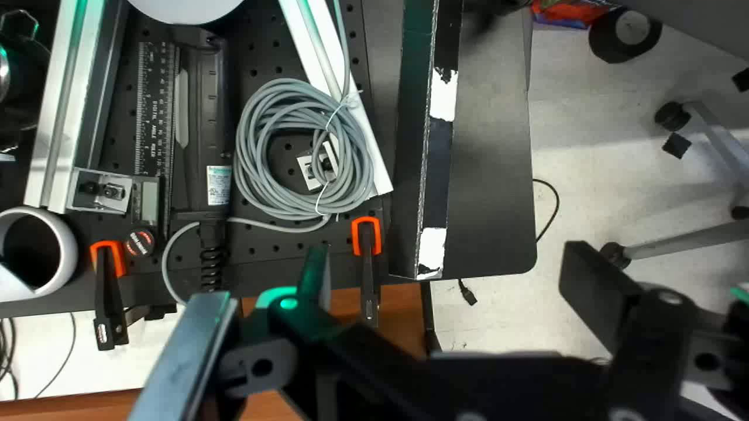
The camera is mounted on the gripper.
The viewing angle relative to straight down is 5 deg.
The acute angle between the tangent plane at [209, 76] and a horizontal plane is 11 deg.
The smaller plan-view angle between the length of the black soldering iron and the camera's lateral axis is 88 deg.
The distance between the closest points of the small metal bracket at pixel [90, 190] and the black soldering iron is 5 cm.
